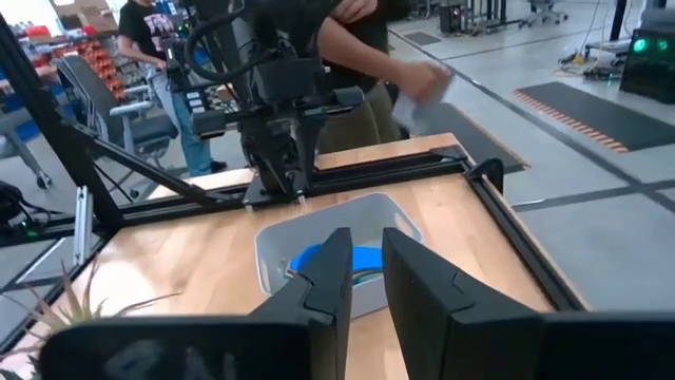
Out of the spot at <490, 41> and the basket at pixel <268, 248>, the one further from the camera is the spot at <490, 41>.
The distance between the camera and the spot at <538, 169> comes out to 2.1 m.
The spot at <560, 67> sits 3.6 m from the camera.
